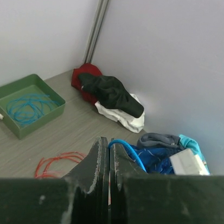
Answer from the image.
Please report the distance between the lens and pixel (181, 119).
a. 31.7 in
b. 15.6 in
c. 64.5 in
a
Looking from the camera, how much further away is pixel (32, 66) than pixel (195, 52)?
a. 2.5 in
b. 4.5 in
c. 8.1 in
b
From the viewpoint of this shot, is pixel (37, 35) under 50 in away?
a. No
b. Yes
b
